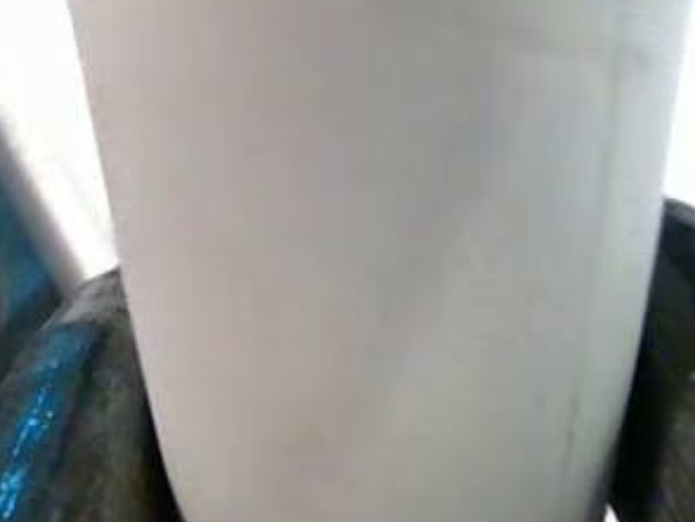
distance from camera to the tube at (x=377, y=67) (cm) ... 5
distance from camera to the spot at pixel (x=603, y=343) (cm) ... 6
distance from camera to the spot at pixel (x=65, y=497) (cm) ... 6
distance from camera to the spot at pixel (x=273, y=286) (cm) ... 6
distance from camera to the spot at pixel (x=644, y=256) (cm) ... 6
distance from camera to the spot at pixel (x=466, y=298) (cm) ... 6
